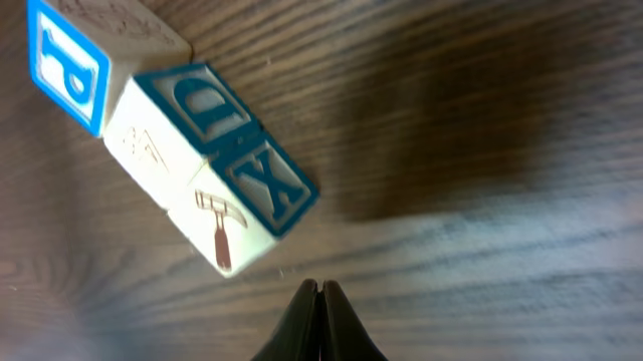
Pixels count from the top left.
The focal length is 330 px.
Question: Where along the depth axis is the point at (152,126), counting from the camera?
Answer: 8.9 centimeters.

Question: Estimate the distance that separates the point at (621,325) and the point at (589,319).
Answer: 0.7 centimeters.

Question: Need depth of the point at (551,255) from the camera.
Answer: 9.1 centimeters.

Question: What is the Euclidean distance between the point at (90,95) and the point at (551,255)?
Answer: 14.0 centimeters.

Question: Tell me the distance from the camera to the point at (27,73).
Answer: 15.3 centimeters.

Question: how far away is the point at (589,319) from the camera in this shot
Answer: 9.5 centimeters.

